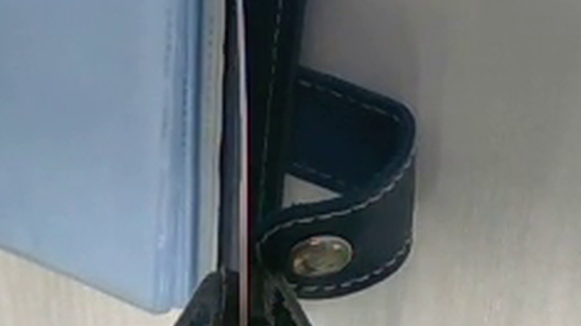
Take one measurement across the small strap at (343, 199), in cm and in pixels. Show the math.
Actual size ≈ 3.3 cm
Endpoints: (320, 298), (370, 91)
Apparent size = √((370 - 320)² + (298 - 91)²) = 213 px
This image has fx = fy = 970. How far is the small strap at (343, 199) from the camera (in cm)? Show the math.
Distance from the camera = focal length × actual size / apparent size = 970 × 3.3 / 213 = 15.0 cm
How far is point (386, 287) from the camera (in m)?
0.173
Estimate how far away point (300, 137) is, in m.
0.157
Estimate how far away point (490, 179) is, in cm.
15.1
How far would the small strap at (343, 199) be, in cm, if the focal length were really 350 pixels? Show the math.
Distance from the camera = focal length × actual size / apparent size = 350 × 3.3 / 213 = 5.4 cm
